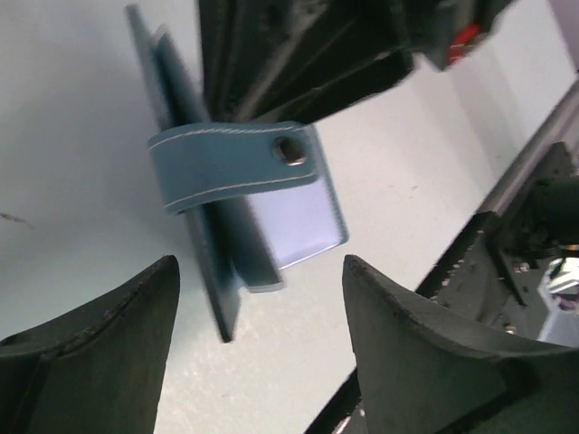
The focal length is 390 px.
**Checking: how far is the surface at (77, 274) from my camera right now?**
The surface at (77, 274) has a depth from the camera of 15.3 cm.

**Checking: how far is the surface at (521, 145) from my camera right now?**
The surface at (521, 145) has a depth from the camera of 40.1 cm.

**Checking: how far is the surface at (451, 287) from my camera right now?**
The surface at (451, 287) has a depth from the camera of 29.7 cm.

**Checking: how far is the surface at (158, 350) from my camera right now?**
The surface at (158, 350) has a depth from the camera of 11.6 cm.

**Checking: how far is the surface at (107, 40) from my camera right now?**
The surface at (107, 40) has a depth from the camera of 17.2 cm.

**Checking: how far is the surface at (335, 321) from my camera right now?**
The surface at (335, 321) has a depth from the camera of 23.0 cm.

